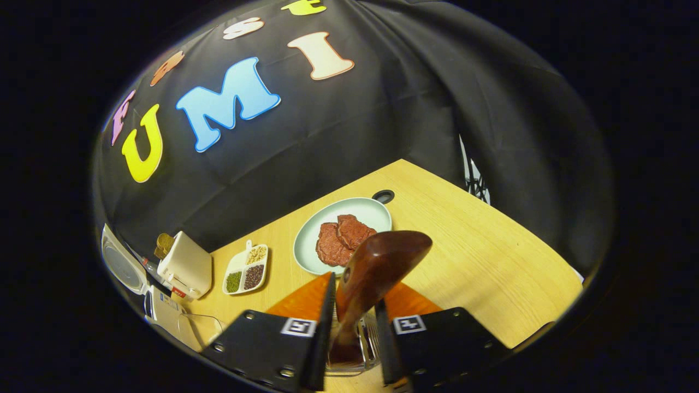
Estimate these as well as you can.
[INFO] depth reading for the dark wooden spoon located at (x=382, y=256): 6.3 cm
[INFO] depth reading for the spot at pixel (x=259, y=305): 24.7 cm
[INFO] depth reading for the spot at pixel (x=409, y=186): 39.5 cm
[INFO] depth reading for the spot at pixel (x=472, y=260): 19.5 cm
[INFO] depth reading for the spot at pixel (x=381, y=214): 32.1 cm
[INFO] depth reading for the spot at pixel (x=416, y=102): 50.9 cm
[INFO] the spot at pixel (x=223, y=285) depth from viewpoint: 29.9 cm
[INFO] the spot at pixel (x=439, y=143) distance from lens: 56.7 cm
